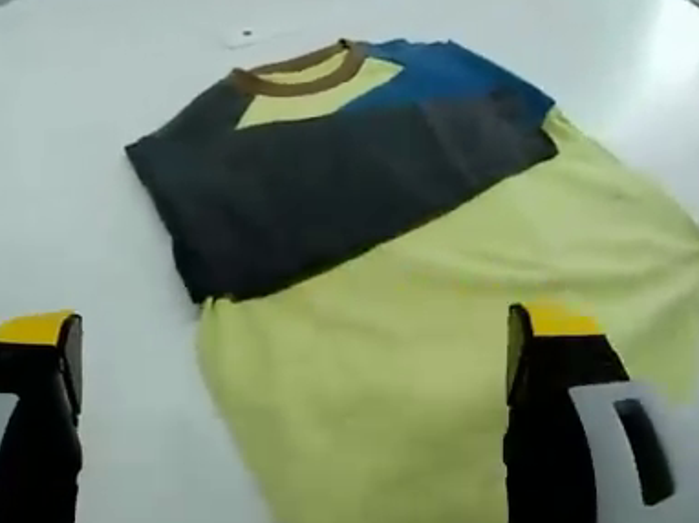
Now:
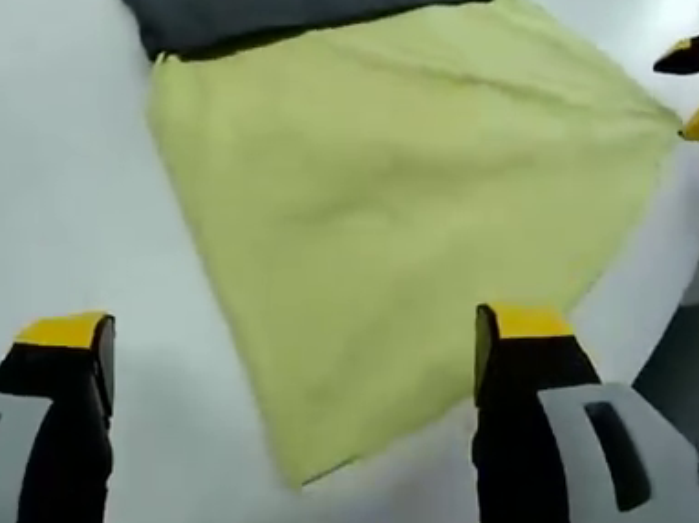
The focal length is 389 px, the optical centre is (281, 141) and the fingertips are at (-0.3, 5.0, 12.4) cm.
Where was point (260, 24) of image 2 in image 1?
[318, 249]
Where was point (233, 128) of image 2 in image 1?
[310, 403]
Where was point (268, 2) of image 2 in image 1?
[320, 203]
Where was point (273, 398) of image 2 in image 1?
out of view
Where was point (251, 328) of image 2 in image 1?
out of view
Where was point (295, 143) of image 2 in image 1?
[382, 413]
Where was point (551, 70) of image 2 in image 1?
[617, 238]
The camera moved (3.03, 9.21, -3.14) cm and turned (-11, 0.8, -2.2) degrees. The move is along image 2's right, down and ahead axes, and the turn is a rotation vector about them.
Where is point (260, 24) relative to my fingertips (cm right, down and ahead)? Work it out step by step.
In image 1: (318, 249)
Lens distortion: small
Without the rotation = (318, 249) rotated by (11, -0.8, 2.2) degrees = (309, 173)
Parallax in y = 173 - 24 = 149 px
Pixels from centre = 173 - 141 = 32 px
Depth = (focal length * move down - pixels from centre * move ahead) / parallax = (389 * 9.21 - 32 * (-3.14)) / 149 = (3582.69 - (-100.48)) / 149 = 3683.17 / 149 = 24.7 cm
Right of the camera ≈ -1.3 cm
Down from the camera ≈ -7.6 cm
Offset = (right, down, depth) - fingertips = (-1.3, -7.6, 24.7) - (-0.3, 5.0, 12.4) = (-1.0, -12.6, 12.3) cm
If I closed now, would that point be between the fingertips? no
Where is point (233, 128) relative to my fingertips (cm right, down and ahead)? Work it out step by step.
In image 1: (310, 403)
Lens distortion: too large to triangulate
Estimated depth ≈ 19.7 cm
Right of the camera = (x - centre x) * depth / focal length = (233 - 281) * 19.7 / 389 = -2.4 cm
Down from the camera = (y - centre y) * depth / focal length = (128 - 141) * 19.7 / 389 = -0.7 cm
Offset = (right, down, depth) - fingertips = (-2.4, -0.7, 19.7) - (-0.3, 5.0, 12.4) = (-2.1, -5.7, 7.3) cm
If I closed now, would that point be between the fingertips? no
